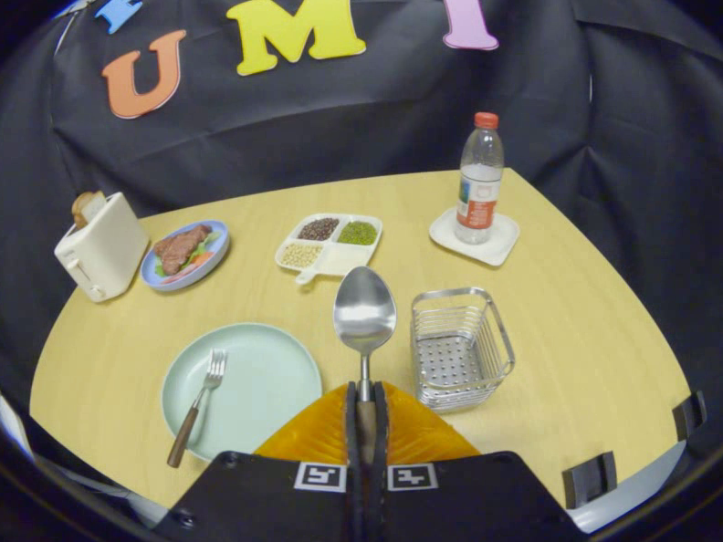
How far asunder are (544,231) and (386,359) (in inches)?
15.34

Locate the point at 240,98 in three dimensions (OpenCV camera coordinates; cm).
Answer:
(-34.2, -53.6, 61.8)

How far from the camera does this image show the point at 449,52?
0.563 meters

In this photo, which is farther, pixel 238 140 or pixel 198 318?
pixel 238 140

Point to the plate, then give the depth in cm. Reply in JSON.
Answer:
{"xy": [268, 370], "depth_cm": 31.1}

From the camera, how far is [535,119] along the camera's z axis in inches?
26.44

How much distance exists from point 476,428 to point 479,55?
97.7 centimetres

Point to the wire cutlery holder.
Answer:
(460,346)

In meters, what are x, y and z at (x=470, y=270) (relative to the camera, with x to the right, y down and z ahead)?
(0.159, 0.000, 0.411)

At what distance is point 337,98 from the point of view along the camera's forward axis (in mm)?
660

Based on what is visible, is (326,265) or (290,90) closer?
(326,265)

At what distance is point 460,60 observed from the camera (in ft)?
1.912

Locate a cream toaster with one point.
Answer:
[100,247]

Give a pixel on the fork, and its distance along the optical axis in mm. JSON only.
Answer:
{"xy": [197, 408], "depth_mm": 253}

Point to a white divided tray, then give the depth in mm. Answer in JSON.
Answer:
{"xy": [330, 243], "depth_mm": 469}

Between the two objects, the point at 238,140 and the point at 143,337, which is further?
the point at 238,140

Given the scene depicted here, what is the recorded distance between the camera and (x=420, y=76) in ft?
2.045

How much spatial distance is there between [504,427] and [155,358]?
1.496 feet

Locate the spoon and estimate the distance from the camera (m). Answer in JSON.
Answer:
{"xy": [363, 317], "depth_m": 0.170}

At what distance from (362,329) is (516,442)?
0.219 meters

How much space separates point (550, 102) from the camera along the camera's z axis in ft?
2.004

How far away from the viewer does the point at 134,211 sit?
2.506 ft

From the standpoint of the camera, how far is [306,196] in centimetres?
65.5
